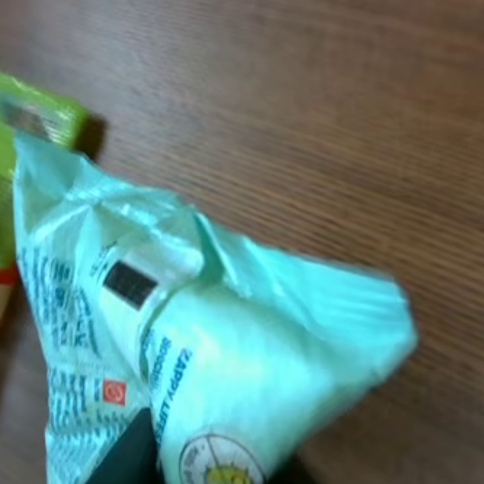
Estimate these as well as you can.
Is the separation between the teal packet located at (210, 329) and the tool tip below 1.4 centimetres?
No.
